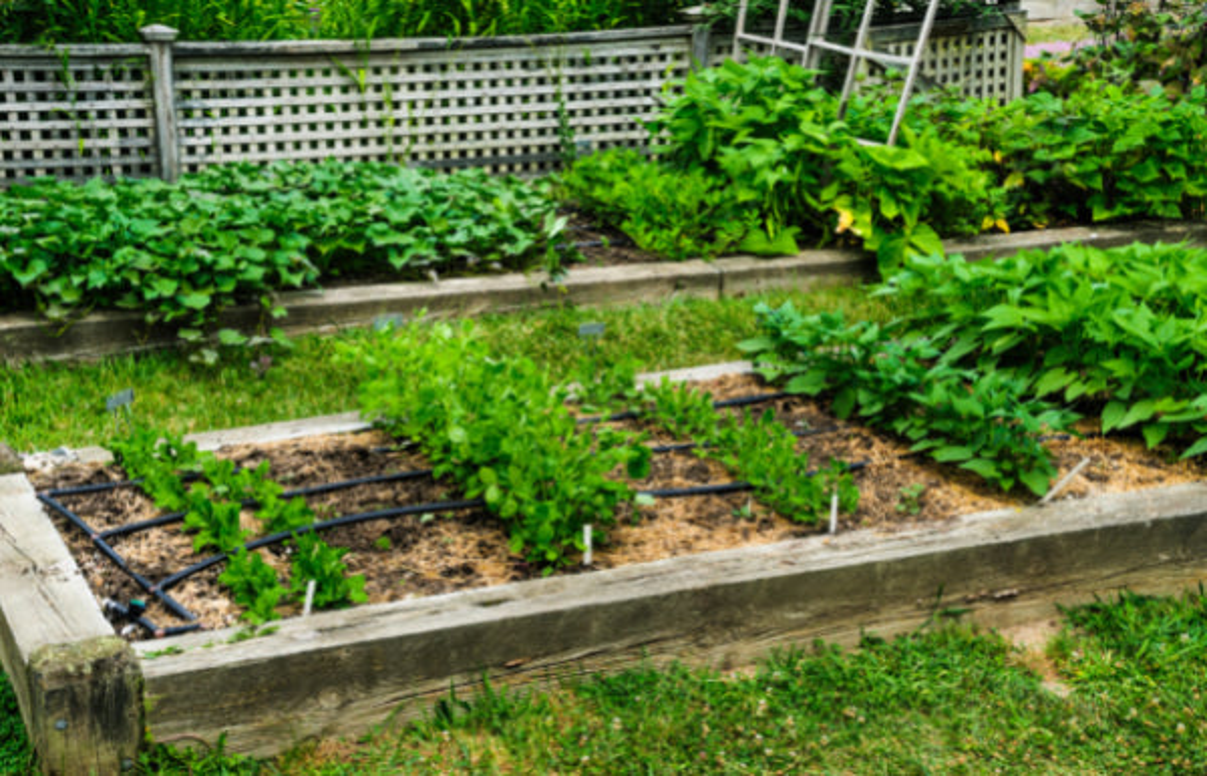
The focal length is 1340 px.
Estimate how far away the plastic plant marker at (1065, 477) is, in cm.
381.6
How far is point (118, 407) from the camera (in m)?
3.97
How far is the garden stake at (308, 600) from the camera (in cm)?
307.8
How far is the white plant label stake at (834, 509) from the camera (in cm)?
355.8
